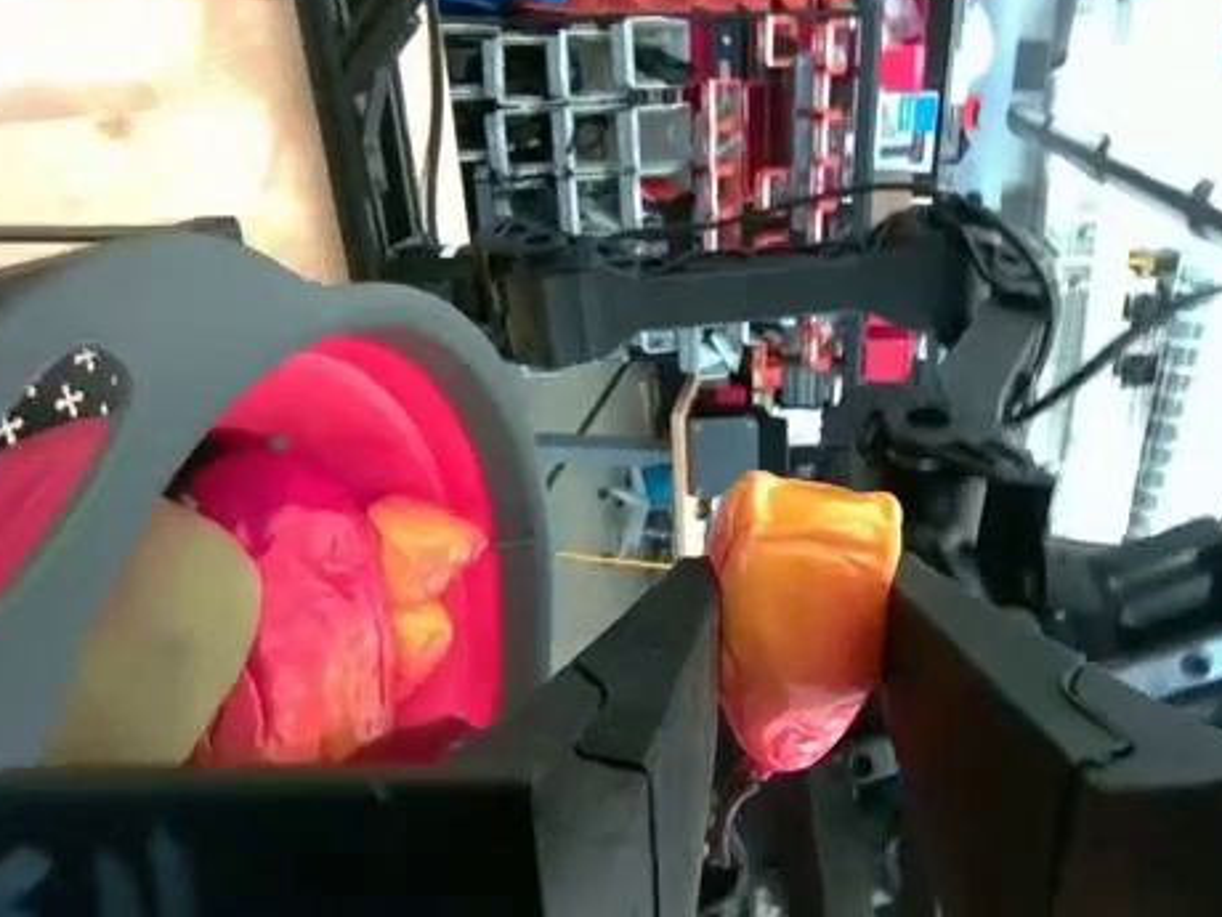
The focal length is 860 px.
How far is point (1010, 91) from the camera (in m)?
4.641
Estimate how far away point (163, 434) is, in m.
0.115
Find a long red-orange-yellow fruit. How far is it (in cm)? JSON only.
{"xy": [798, 612], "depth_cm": 9.7}
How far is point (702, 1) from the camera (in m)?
2.206
